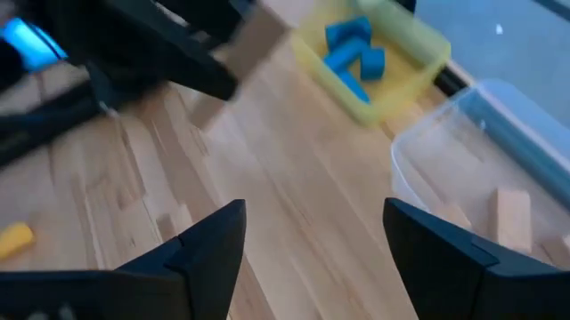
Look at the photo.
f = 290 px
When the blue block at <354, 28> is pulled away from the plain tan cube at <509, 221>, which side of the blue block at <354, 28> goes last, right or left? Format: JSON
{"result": "right"}
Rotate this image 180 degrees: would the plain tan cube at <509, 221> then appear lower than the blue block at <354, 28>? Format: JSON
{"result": "no"}
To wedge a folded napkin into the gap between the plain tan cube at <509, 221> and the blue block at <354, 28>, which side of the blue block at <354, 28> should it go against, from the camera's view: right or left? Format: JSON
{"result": "right"}
